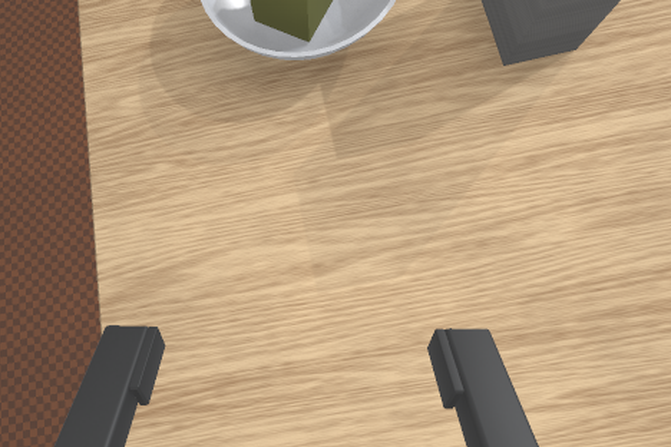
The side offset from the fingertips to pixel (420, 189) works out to 0.076 metres right.
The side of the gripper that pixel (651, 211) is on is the right.
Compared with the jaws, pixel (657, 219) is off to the right.
